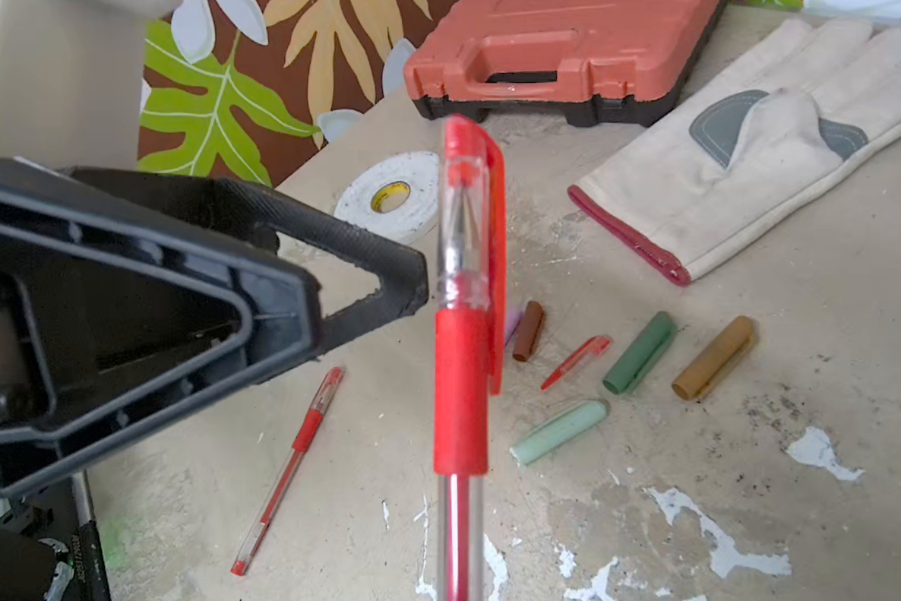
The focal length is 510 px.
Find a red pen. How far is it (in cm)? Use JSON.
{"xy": [595, 347], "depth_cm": 32.7}
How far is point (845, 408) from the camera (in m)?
0.263
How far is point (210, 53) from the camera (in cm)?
52.9
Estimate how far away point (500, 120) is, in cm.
50.3
